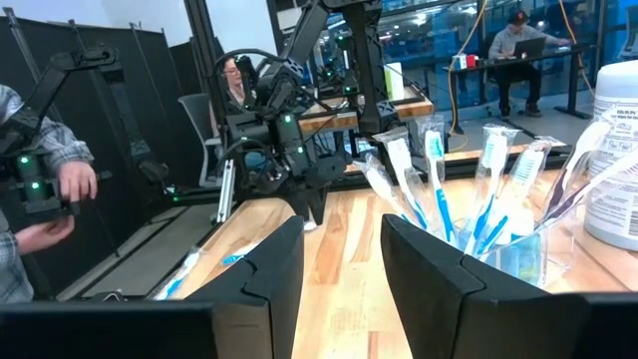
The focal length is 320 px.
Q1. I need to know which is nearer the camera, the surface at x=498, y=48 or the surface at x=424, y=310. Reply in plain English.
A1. Weighing the surface at x=498, y=48 against the surface at x=424, y=310 for camera distance, the nearer is the surface at x=424, y=310.

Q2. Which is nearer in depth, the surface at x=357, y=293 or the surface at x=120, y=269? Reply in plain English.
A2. Between the surface at x=357, y=293 and the surface at x=120, y=269, the one that comes first in depth is the surface at x=357, y=293.

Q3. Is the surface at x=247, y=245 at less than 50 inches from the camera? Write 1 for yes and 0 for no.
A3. 1

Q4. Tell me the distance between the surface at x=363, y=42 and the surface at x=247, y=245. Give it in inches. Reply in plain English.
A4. distance from the surface at x=363, y=42 to the surface at x=247, y=245 is roughly 17.0 inches

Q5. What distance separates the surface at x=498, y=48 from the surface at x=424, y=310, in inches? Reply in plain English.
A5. The direct distance between the surface at x=498, y=48 and the surface at x=424, y=310 works out to 187.5 inches.

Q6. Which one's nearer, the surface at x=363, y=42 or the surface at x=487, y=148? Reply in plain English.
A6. Depth-wise, of the surface at x=363, y=42 and the surface at x=487, y=148, the nearer is the surface at x=487, y=148.

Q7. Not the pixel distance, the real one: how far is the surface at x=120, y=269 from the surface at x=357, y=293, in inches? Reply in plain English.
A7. The surface at x=120, y=269 and the surface at x=357, y=293 sit about 97.5 inches from each other.

